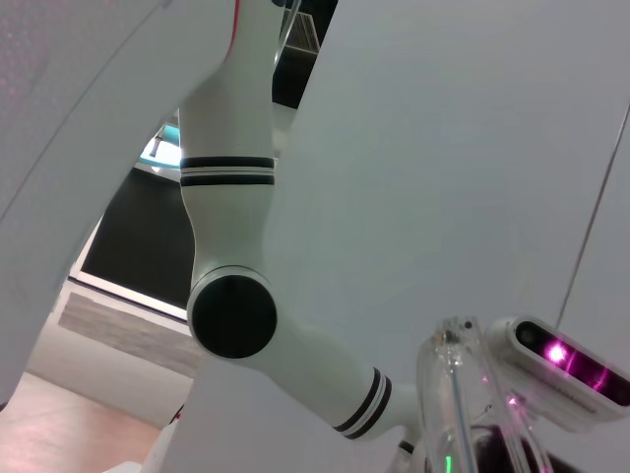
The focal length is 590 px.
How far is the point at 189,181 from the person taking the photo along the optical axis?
440 millimetres

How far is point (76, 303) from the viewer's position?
5.067 meters

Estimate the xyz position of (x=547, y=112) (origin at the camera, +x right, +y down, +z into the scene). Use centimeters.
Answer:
(27.8, -15.4, 74.0)

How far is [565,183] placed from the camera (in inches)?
28.43

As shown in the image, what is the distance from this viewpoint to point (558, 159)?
72.8 centimetres

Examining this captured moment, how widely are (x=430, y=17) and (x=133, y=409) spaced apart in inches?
119.48

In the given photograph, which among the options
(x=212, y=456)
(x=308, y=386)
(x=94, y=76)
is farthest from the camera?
(x=212, y=456)

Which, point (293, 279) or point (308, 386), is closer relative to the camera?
point (308, 386)

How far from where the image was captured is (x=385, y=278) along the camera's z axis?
0.728 m

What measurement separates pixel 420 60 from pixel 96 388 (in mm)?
3145

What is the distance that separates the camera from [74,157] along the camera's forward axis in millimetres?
267

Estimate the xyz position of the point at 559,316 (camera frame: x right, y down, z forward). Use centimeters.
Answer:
(27.6, 9.2, 69.8)

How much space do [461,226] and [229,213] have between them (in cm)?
37.2

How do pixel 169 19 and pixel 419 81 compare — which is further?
pixel 419 81

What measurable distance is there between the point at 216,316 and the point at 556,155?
50.2 cm

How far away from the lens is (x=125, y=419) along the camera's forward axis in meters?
3.108

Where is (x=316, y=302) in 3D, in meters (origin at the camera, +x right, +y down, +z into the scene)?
(-0.006, 0.079, 0.732)

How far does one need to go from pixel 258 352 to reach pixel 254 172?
13.2 centimetres

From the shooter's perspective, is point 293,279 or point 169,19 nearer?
point 169,19

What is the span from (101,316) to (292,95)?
2500 mm

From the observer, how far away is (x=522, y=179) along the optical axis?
28.71 inches

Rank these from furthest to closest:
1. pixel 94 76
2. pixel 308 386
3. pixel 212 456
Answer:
1. pixel 212 456
2. pixel 308 386
3. pixel 94 76

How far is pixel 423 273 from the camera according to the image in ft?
2.373
